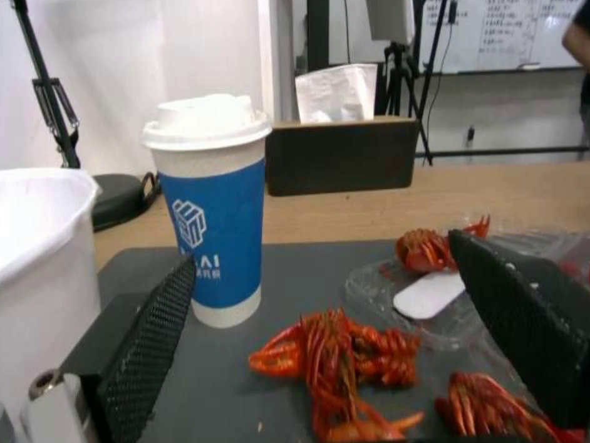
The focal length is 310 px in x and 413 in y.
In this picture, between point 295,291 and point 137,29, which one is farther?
point 137,29

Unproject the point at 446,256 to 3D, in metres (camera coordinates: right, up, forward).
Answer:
(0.129, -0.022, 0.262)

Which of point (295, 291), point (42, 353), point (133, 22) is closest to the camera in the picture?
point (42, 353)

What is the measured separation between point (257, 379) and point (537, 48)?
2.787 metres

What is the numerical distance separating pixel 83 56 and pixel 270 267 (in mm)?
469

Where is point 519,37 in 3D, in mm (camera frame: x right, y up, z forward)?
(1560, 960, 2130)

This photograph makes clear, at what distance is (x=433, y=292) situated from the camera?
0.244m

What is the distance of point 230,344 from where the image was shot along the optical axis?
0.724ft

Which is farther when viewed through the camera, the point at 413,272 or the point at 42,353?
the point at 413,272

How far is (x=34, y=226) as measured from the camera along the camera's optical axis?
233 millimetres

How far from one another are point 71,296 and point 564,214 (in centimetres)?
50.2

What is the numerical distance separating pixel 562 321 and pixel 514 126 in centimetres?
303.3

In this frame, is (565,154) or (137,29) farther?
(565,154)

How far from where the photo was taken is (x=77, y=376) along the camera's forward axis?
6.8 centimetres

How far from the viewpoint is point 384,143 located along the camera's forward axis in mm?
453

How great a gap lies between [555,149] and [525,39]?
837 millimetres

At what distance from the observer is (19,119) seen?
21.67 inches

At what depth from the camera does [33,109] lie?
54.5 centimetres

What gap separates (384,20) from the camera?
3.822 ft

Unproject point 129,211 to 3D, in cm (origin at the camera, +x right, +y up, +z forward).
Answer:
(-22.7, 1.0, 42.1)

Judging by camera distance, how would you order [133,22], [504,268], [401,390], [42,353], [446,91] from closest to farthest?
[504,268] → [42,353] → [401,390] → [133,22] → [446,91]

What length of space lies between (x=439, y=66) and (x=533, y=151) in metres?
1.072

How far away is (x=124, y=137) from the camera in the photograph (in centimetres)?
55.6
